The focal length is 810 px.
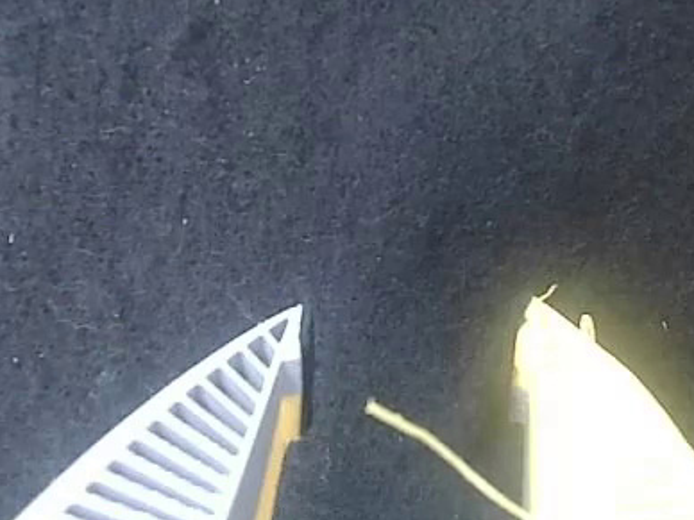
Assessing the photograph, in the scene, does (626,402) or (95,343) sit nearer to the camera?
(626,402)

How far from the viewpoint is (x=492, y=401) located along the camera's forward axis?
0.159 metres

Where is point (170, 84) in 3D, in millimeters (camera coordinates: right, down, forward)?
(-33, -33, 152)

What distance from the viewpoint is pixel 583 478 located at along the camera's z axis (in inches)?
3.73

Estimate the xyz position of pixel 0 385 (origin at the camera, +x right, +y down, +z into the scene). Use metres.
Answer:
(-0.067, 0.024, 0.164)

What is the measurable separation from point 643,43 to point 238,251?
3.34 inches

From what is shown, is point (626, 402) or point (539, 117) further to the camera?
point (539, 117)

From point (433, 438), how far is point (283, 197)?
5.6 cm

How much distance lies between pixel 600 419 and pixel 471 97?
6.8cm

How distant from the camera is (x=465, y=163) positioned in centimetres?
15.1

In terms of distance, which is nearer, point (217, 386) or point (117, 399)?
point (217, 386)

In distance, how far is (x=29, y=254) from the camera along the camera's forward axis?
0.159m

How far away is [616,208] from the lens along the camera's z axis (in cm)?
15.1

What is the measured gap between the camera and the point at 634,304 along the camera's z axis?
15.4cm

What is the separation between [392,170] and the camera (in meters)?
0.152

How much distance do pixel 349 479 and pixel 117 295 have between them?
2.27 inches

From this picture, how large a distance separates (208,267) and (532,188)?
0.208ft

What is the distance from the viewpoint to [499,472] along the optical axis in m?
0.161

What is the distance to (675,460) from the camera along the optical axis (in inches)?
3.83

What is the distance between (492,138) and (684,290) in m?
0.047

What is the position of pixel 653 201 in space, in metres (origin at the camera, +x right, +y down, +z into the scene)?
(0.058, -0.011, 0.151)
